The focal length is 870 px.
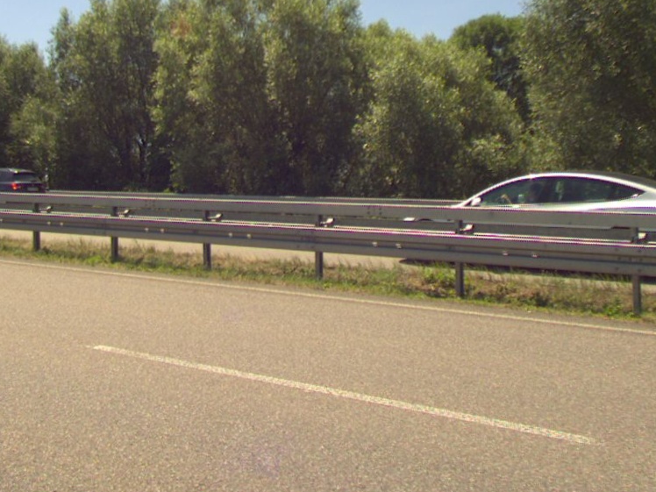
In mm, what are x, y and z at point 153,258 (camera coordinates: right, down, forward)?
(-2800, 202, 13910)

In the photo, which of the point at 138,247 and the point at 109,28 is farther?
the point at 109,28

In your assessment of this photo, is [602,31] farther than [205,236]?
Yes

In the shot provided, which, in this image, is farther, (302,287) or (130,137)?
(130,137)

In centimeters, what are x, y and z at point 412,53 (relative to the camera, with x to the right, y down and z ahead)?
(300, -678, 3200)

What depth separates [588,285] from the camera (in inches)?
432

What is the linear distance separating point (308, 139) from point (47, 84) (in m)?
16.1

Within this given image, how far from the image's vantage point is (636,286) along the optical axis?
10860mm

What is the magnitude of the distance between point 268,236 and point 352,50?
71.7ft

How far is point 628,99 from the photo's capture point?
29655 millimetres

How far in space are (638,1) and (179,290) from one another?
789 inches

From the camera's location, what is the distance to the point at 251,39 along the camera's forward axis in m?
32.9

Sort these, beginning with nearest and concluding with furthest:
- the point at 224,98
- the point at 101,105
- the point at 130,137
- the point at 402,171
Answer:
the point at 402,171 → the point at 224,98 → the point at 101,105 → the point at 130,137

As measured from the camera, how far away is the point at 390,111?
30044mm

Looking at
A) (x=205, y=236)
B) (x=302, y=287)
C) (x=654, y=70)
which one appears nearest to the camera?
(x=302, y=287)

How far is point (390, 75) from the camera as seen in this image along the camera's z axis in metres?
29.7

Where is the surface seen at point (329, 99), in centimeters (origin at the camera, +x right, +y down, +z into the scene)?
(0, -514, 3165)

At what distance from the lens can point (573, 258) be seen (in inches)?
390

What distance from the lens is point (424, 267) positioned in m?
13.3

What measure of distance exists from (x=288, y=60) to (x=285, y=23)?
1.56m

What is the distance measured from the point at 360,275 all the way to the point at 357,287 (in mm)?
1216

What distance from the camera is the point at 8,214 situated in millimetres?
15069

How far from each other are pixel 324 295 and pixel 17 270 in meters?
5.01
